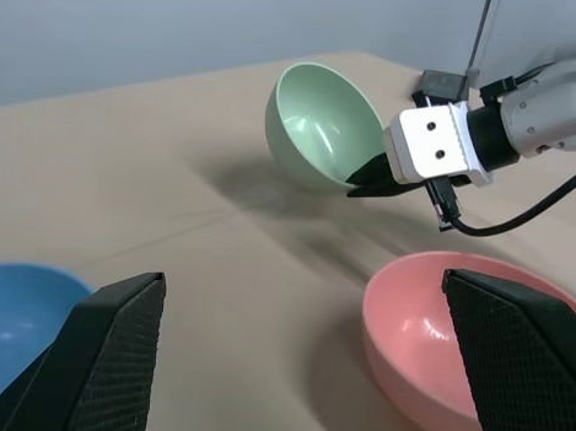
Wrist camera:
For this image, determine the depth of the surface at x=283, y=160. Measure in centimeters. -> About 41.0 cm
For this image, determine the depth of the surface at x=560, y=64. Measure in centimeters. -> About 32.1 cm
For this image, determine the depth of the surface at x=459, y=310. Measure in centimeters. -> About 9.9 cm
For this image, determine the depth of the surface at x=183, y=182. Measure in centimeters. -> About 48.3 cm
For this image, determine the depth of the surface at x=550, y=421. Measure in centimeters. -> About 6.7 cm
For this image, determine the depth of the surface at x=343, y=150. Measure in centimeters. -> About 45.6 cm
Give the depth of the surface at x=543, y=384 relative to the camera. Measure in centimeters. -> About 6.9 cm
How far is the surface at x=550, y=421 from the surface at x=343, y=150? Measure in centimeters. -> About 40.0 cm
